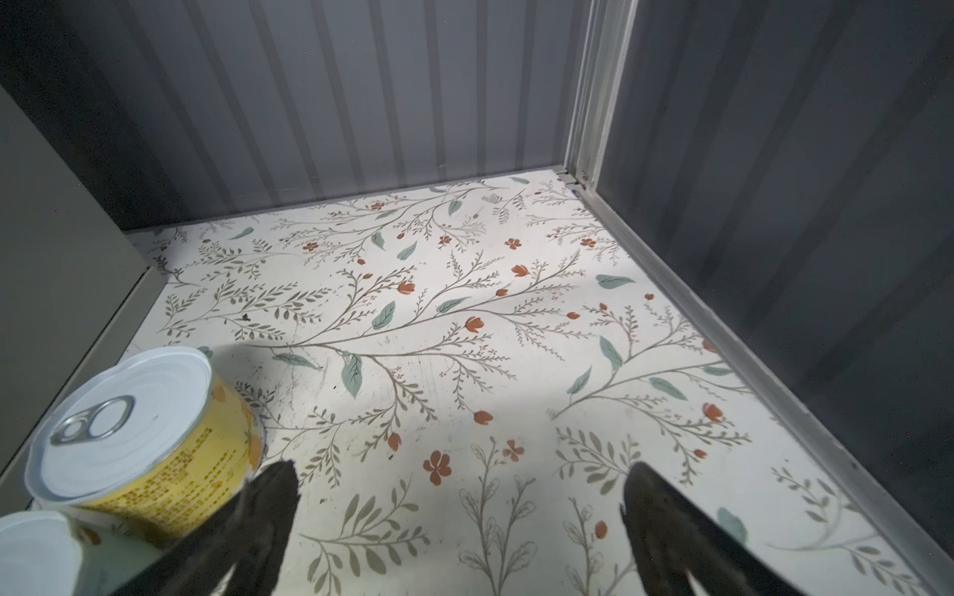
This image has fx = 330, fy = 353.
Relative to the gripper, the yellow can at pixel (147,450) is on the left.
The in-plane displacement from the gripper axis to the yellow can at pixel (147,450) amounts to 5.5 inches to the left and 1.6 inches down.
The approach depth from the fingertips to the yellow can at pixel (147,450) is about 1.8 inches.
